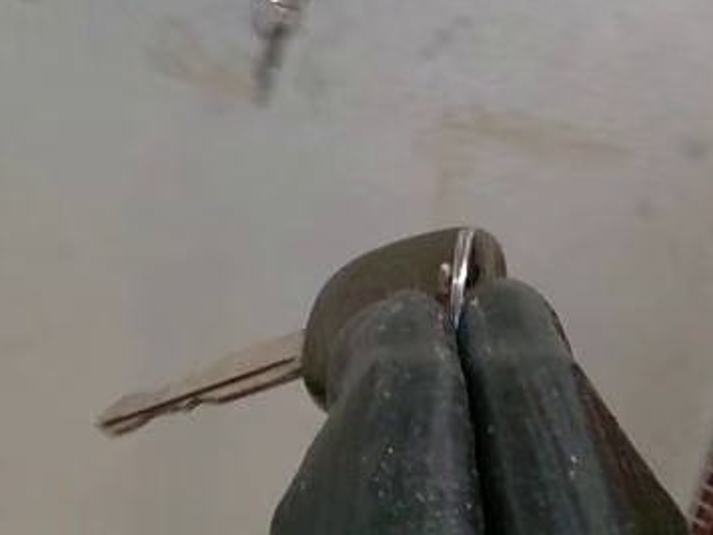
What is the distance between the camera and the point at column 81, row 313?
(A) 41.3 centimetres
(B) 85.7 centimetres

B

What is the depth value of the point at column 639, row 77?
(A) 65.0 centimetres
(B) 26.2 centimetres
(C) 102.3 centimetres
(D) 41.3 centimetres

A

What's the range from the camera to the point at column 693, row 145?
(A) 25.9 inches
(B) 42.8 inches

A

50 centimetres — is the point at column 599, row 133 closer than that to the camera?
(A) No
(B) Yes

A

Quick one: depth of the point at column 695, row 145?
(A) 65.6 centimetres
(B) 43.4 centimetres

A

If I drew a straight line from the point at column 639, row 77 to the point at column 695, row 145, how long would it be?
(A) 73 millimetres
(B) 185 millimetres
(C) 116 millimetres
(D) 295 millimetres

A

